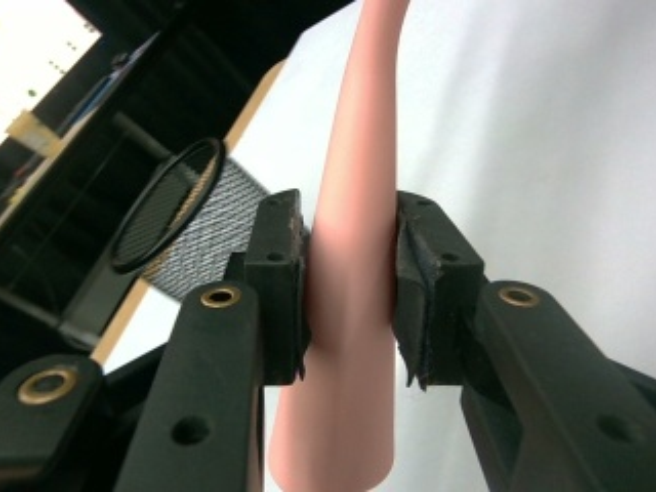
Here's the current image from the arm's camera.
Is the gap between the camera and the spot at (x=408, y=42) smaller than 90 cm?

Yes

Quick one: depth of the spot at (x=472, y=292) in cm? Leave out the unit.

8.1

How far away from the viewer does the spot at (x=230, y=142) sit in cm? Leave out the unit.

61.9

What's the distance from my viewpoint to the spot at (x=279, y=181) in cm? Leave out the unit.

39.4

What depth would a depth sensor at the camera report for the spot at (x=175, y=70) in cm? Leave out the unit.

201.0

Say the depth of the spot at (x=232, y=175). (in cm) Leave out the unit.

22.7

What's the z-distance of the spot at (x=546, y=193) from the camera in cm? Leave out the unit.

21.0

